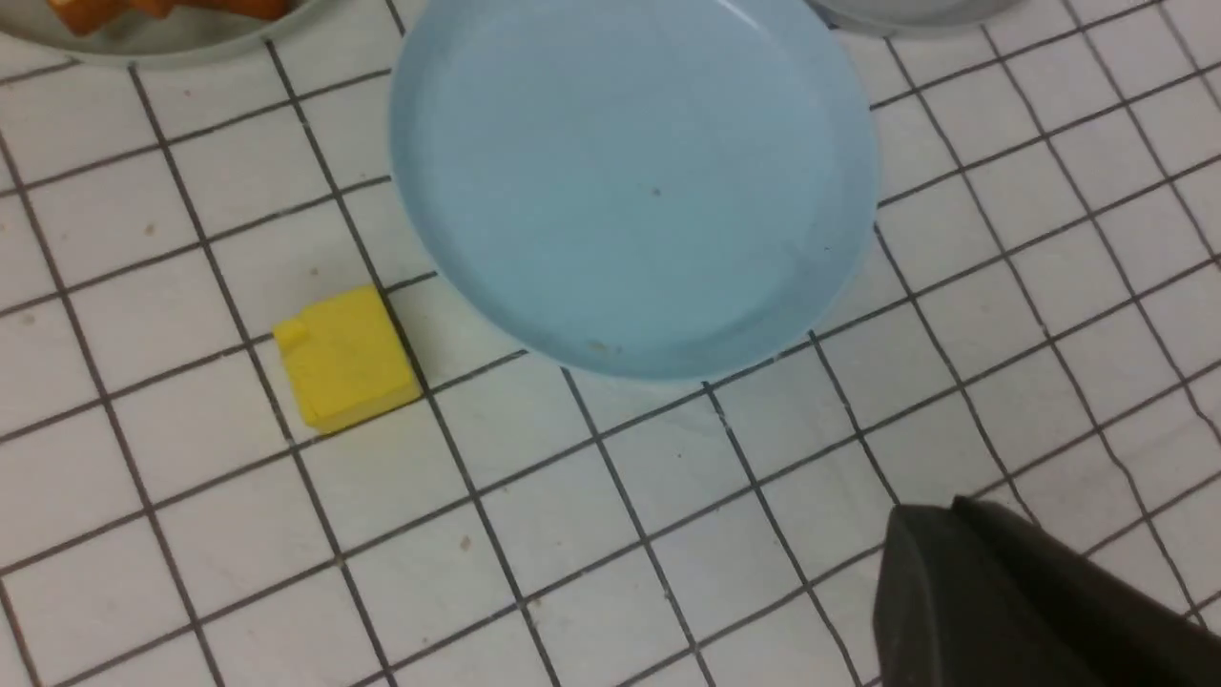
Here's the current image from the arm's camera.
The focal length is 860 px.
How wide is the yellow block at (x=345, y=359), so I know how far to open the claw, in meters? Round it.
My estimate is 0.04 m.
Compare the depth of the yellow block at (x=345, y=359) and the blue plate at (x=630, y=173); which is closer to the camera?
The yellow block is nearer.
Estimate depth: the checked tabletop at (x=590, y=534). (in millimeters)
I'd say 312 mm.
